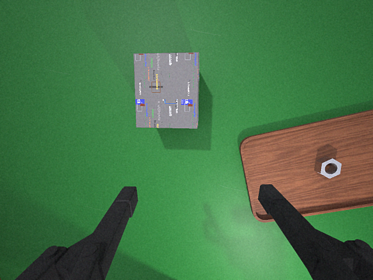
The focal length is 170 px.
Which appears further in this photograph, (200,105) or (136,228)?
(136,228)

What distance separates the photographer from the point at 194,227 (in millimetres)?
352

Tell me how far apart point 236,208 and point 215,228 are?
0.063 m

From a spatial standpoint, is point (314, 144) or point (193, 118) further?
point (314, 144)

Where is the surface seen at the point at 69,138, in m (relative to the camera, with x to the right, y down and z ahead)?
(-0.243, -0.003, 0.344)

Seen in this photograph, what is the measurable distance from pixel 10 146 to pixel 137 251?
14.21 inches

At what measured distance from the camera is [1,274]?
0.417m

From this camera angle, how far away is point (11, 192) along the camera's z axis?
37.7 centimetres

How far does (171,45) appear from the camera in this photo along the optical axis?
0.299 m

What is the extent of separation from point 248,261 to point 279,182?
18.8cm

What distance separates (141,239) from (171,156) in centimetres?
20.2

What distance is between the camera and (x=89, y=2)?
29.9cm

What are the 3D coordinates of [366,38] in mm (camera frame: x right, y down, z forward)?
(297, -166, 272)

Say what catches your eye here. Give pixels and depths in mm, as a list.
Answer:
- box (166, 90): 220 mm
- tray (296, 163): 310 mm
- nut (331, 169): 300 mm

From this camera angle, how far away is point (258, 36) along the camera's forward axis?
11.23 inches

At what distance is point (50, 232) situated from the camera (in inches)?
15.14

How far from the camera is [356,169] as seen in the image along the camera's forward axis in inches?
11.93

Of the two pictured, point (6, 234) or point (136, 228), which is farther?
point (6, 234)
